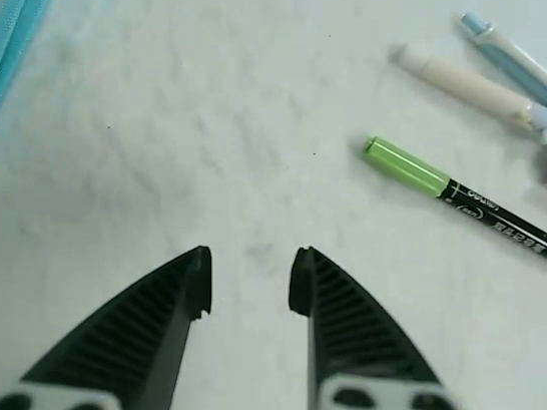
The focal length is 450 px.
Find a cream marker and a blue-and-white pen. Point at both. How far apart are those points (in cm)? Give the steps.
Cream marker: at (462, 84), depth ≈ 22.5 cm
Blue-and-white pen: at (507, 48), depth ≈ 22.7 cm
Gap across the image ≈ 3.0 cm
Depth gap = 22.7 - 22.5 = 0.2 cm
Total distance = √(gap across the image² + depth gap²) = √(3.0² + 0.2²) = 3.0 cm
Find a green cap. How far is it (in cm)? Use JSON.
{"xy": [409, 167], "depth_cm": 21.1}
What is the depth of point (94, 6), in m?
0.24
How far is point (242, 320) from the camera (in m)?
0.22
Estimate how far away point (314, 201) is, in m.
0.22
